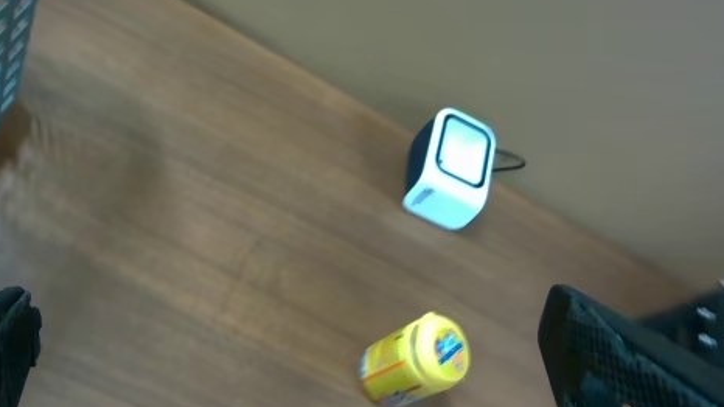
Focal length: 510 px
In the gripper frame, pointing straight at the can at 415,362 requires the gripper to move down.
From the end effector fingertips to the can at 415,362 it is 35cm.
